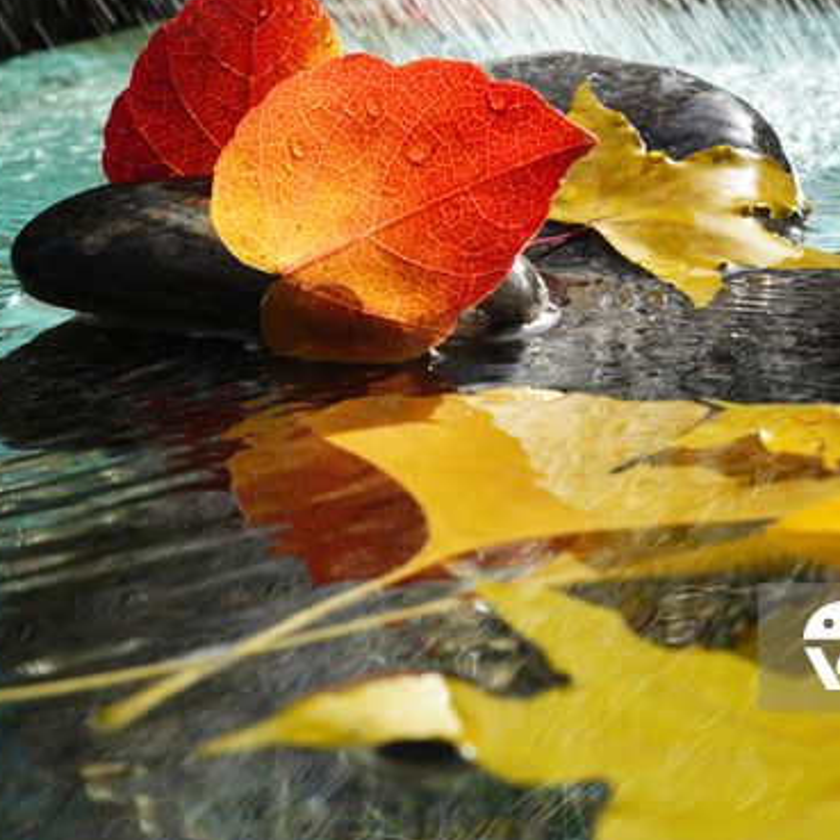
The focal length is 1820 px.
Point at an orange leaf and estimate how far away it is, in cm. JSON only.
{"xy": [388, 201], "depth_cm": 35.2}
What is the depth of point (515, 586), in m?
0.263
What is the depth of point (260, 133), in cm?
35.6
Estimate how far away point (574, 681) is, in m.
0.243
